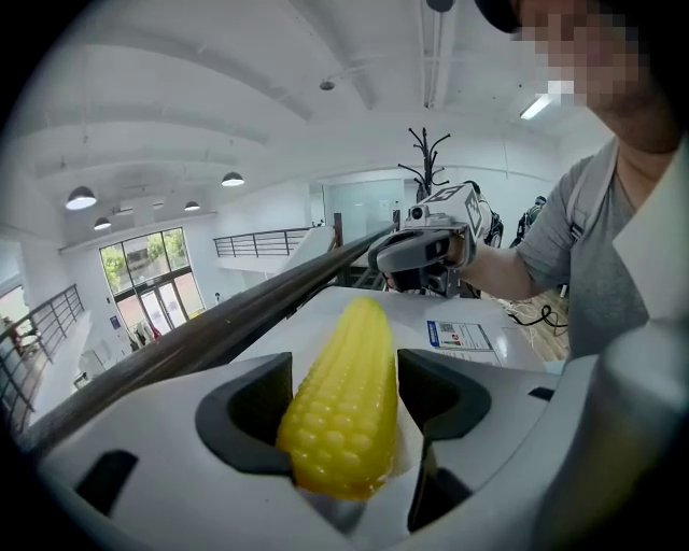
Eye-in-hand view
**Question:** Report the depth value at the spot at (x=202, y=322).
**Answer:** 21.4 cm.

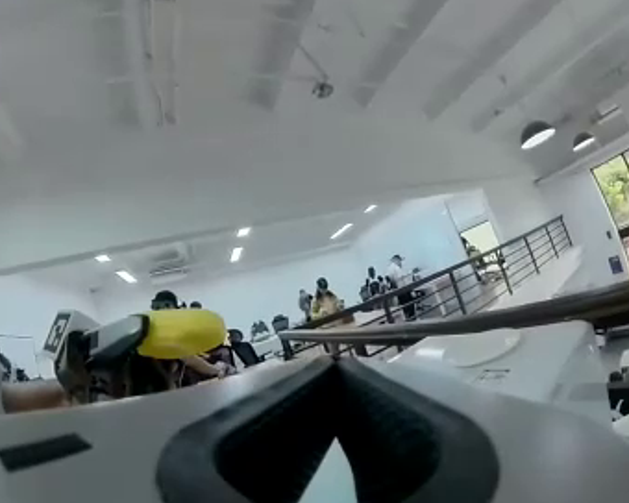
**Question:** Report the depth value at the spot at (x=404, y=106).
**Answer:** 359.0 cm.

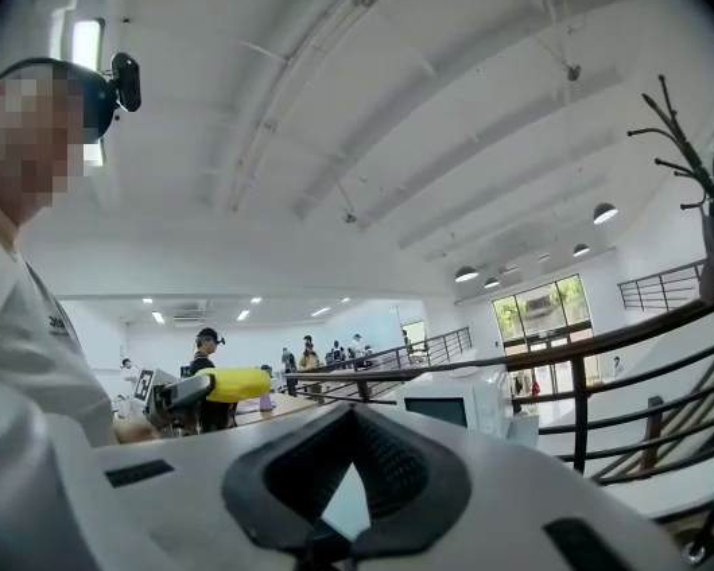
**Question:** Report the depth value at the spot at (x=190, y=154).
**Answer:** 155.8 cm.

